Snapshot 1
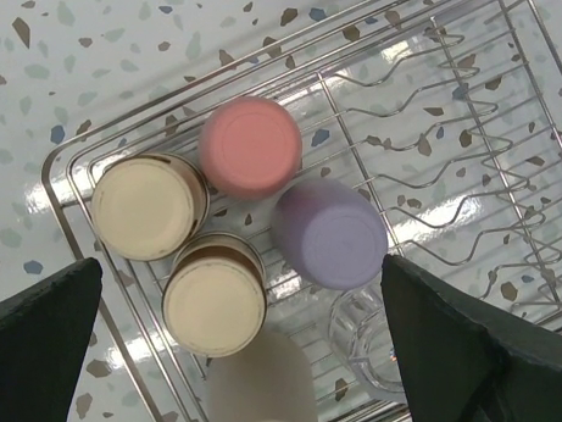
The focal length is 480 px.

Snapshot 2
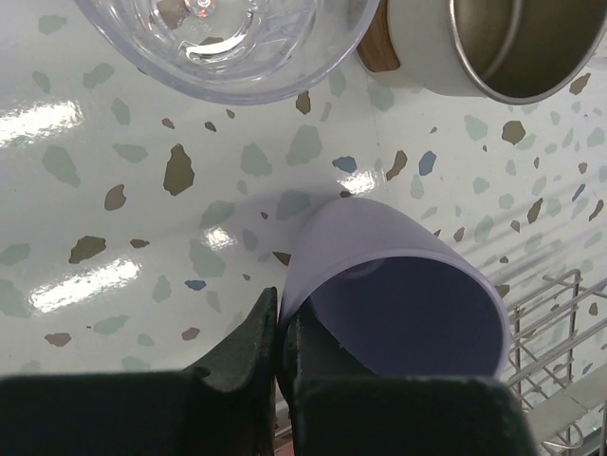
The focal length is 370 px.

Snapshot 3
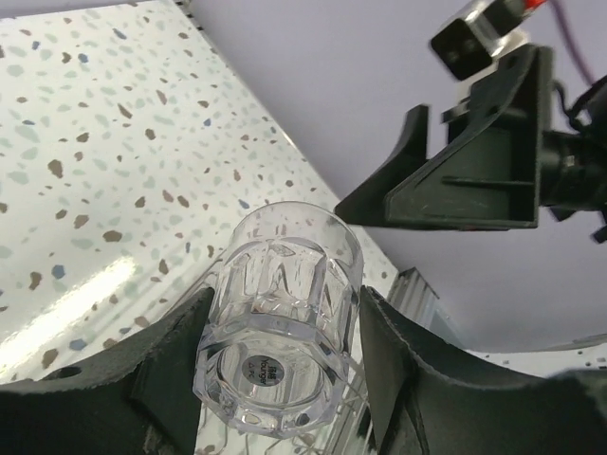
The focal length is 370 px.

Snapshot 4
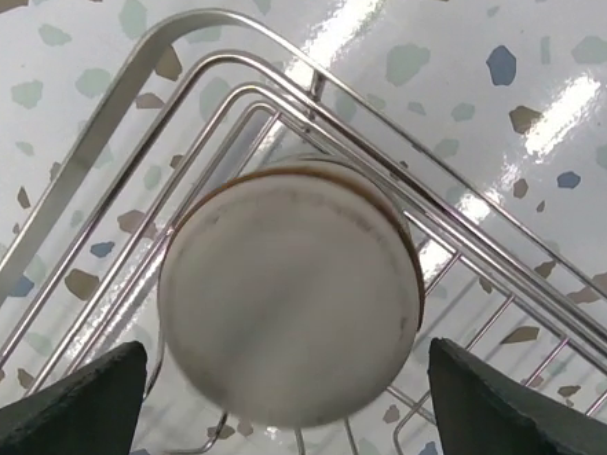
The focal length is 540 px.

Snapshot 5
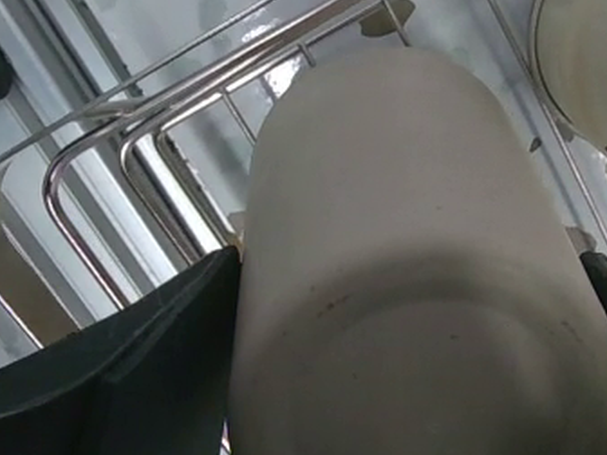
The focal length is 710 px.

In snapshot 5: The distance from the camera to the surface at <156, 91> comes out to 10.3 inches.
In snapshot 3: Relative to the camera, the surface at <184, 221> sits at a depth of 20.4 inches.
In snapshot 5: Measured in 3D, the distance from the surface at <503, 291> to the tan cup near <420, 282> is 0.5 inches.
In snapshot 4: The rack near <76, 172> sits 5.2 inches from the camera.
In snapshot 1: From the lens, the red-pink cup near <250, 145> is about 10.8 inches away.
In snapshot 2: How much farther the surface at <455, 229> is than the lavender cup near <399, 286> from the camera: 3.1 inches.
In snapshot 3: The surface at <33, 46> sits 18.7 inches from the camera.
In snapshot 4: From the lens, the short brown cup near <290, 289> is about 5.1 inches away.
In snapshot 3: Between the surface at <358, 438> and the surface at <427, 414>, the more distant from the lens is the surface at <358, 438>.
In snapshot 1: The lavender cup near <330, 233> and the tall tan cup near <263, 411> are 4.3 inches apart.
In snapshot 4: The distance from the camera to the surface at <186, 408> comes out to 10.3 inches.
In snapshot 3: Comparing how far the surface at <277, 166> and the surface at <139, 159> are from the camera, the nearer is the surface at <139, 159>.
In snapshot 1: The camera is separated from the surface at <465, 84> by 16.7 inches.
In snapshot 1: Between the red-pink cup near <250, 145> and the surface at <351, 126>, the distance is 6.6 inches.
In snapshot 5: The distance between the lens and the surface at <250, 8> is 9.7 inches.
